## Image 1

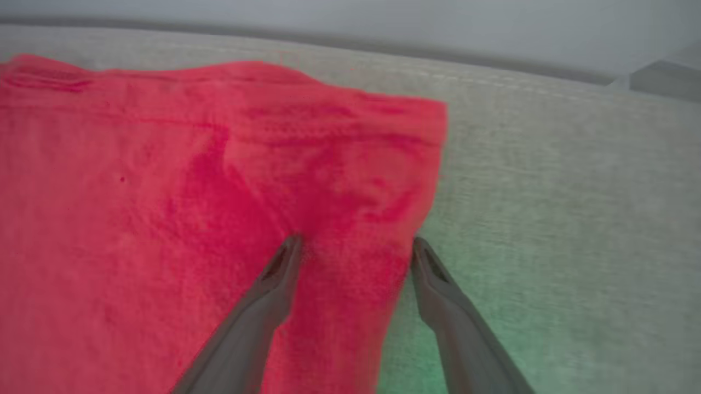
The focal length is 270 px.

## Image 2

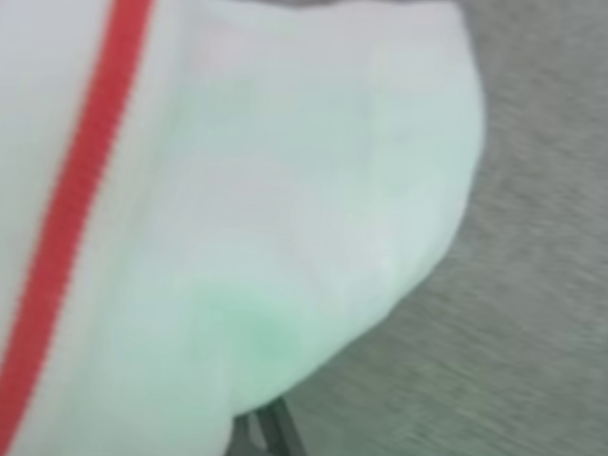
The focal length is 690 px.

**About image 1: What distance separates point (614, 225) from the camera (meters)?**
Roughly 0.115 meters.

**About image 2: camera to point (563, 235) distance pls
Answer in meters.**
Roughly 0.162 meters.

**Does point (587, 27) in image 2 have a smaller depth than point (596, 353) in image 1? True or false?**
False.

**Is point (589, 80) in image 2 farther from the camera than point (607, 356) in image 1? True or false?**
True.

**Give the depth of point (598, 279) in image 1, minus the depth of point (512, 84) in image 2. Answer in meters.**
-0.056 meters.

